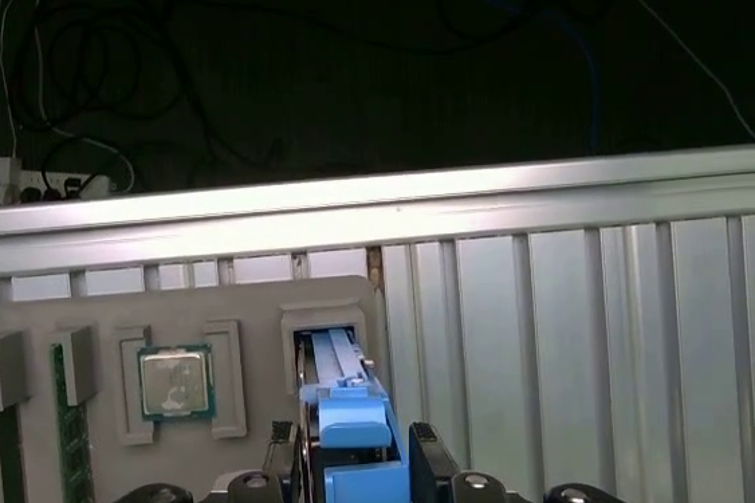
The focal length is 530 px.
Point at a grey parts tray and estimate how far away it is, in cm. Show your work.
Location: (259, 301)
Endpoints: (169, 291), (192, 493)
Span in pixels = √((192 − 169)² + (493 − 291)²) = 203 px
Actual span ≈ 10.8 cm
Distance = focal length × actual span ÷ span in pixels = 530 × 10.8 ÷ 203 = 28.2 cm
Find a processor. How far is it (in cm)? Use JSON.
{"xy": [177, 382], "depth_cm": 26.6}
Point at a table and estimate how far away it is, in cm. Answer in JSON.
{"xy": [567, 314], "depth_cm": 29.0}
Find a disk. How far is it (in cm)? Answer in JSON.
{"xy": [353, 416], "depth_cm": 13.6}
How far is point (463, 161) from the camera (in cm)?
113.5
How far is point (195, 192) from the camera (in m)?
0.284
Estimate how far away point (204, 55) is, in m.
1.111
